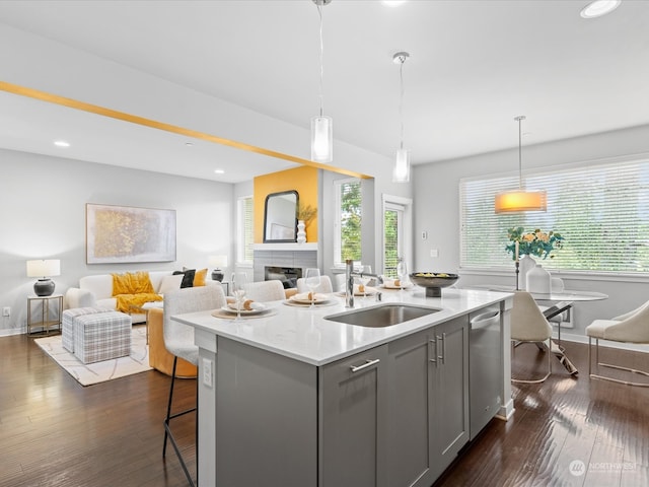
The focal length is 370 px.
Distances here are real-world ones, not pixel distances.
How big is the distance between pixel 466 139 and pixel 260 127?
2.68m

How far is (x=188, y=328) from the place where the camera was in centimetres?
236

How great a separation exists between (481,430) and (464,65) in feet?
8.68

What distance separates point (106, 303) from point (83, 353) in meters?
1.85

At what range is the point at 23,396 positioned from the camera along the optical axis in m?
3.07

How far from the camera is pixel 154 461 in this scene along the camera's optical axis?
7.04 ft

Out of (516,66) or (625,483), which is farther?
(516,66)

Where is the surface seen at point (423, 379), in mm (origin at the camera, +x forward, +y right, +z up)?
(1792, 483, -666)

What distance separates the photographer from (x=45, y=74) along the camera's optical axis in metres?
2.47

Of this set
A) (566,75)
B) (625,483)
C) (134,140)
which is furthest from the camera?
(134,140)

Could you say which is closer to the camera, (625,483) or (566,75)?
(625,483)

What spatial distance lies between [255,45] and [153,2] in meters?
0.67

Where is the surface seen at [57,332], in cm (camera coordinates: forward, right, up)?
(542, -394, -131)

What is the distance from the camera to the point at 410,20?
229 cm

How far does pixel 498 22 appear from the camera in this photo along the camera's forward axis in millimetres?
2303

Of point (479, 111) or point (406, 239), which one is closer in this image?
point (479, 111)

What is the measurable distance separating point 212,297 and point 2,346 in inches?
164

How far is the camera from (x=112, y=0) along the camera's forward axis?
82.4 inches

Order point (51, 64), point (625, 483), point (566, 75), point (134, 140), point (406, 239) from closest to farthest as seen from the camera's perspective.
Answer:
1. point (625, 483)
2. point (51, 64)
3. point (566, 75)
4. point (134, 140)
5. point (406, 239)

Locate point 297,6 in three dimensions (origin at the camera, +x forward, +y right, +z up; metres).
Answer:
(2.15, -0.16, 1.39)

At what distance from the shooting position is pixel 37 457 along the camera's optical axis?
2186mm

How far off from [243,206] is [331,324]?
6.80m

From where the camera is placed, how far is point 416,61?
276cm
